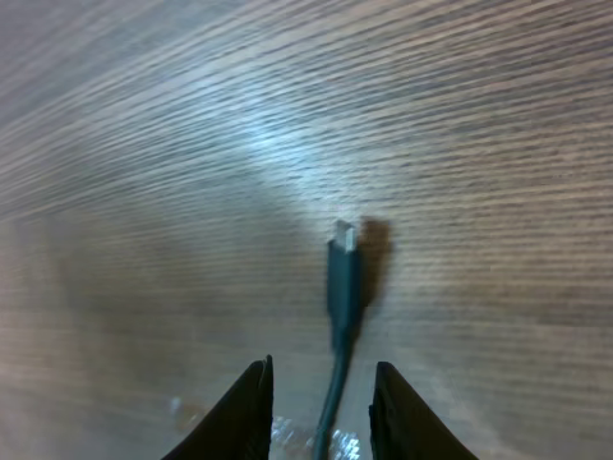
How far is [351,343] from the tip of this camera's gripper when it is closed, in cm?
3.6

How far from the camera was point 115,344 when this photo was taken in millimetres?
195

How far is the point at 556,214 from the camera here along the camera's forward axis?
0.311 feet

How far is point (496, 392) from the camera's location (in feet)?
0.357

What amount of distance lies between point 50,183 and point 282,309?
138mm

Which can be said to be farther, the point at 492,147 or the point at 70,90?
the point at 70,90

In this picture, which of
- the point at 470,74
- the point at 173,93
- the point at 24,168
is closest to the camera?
the point at 470,74

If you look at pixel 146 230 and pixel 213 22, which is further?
pixel 146 230

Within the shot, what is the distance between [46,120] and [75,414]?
152 millimetres

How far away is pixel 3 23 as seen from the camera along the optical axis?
7.87 inches

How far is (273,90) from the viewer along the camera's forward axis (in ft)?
0.423

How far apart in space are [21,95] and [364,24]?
0.178 meters

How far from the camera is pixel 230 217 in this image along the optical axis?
14.6 cm

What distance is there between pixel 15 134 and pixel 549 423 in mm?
253

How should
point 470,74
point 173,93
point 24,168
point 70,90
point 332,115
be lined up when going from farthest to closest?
1. point 24,168
2. point 70,90
3. point 173,93
4. point 332,115
5. point 470,74

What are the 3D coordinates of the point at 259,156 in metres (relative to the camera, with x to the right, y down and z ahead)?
(-0.015, -0.024, 0.136)

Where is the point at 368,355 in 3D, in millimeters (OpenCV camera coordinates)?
(19, 39, 127)

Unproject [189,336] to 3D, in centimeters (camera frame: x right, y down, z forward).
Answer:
(-4.7, 4.3, 16.8)

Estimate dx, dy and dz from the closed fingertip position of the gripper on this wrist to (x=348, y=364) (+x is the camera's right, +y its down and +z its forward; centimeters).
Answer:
(1.0, 0.8, 3.6)

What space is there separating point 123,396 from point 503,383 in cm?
17.1

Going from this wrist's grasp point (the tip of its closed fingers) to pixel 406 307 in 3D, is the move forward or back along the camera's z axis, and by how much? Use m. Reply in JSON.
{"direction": "forward", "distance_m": 0.023}

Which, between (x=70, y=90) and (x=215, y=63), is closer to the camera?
(x=215, y=63)

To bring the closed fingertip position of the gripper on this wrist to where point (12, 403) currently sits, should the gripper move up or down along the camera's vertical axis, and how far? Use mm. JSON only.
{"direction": "down", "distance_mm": 73}

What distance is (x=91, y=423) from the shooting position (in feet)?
0.716

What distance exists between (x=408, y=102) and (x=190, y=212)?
8.9 cm

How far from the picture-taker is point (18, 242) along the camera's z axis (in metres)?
0.226

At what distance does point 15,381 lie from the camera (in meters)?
0.256
